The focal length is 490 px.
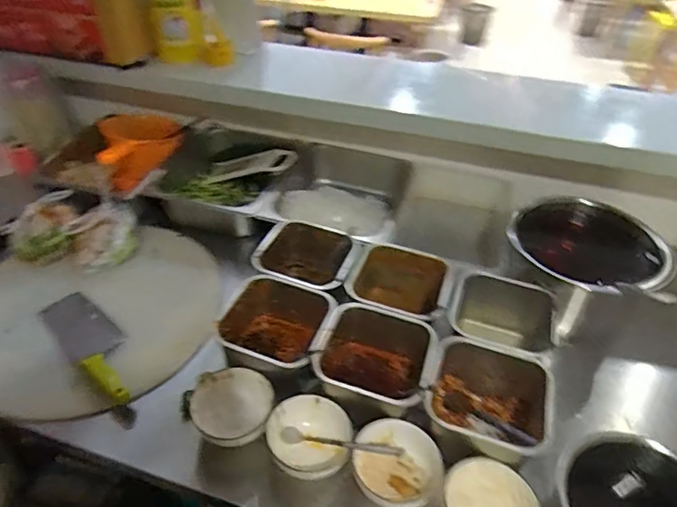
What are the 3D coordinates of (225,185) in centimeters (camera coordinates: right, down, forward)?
(-27.3, -16.5, 118.7)

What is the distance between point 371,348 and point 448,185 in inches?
20.82

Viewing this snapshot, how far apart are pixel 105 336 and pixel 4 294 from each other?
0.25m

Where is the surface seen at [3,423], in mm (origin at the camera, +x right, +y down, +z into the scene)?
(-516, 261, 741)

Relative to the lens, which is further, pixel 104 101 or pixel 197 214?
pixel 104 101

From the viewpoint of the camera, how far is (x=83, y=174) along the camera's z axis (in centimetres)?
114.0

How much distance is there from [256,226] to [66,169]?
494 mm

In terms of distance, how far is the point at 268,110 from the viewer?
1.16m

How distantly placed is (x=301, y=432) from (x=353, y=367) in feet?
0.46

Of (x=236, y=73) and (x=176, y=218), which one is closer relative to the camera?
(x=176, y=218)

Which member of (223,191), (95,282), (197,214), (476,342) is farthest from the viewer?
(223,191)

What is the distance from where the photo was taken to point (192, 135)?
47.94 inches

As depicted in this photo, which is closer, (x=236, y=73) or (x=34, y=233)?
(x=34, y=233)

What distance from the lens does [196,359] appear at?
828 millimetres

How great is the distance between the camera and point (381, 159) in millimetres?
1195

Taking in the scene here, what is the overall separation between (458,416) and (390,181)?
0.65 m

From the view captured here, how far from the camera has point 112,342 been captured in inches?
33.21

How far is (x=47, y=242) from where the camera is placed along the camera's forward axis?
0.96 metres

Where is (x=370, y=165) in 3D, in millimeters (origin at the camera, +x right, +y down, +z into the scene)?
(79, -215, 1217)

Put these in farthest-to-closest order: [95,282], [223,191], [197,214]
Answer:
[223,191], [197,214], [95,282]

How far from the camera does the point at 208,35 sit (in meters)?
1.27

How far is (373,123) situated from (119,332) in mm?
690

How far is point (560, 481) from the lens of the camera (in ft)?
1.97
